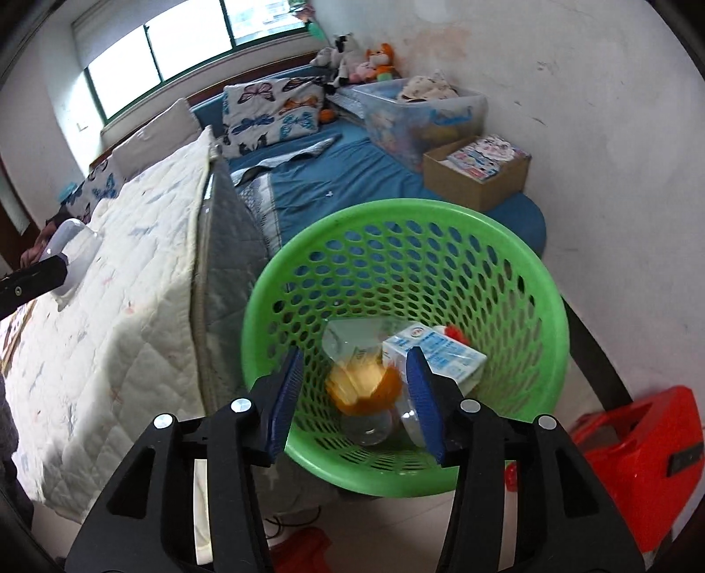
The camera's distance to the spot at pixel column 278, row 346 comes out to 0.23 m.
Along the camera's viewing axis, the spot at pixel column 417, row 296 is 0.37 m out.
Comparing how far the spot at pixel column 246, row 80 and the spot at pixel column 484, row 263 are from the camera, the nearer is the spot at pixel column 484, row 263.
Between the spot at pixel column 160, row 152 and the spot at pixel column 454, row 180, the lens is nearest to the spot at pixel column 454, row 180.
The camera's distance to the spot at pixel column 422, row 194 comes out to 0.73 m.
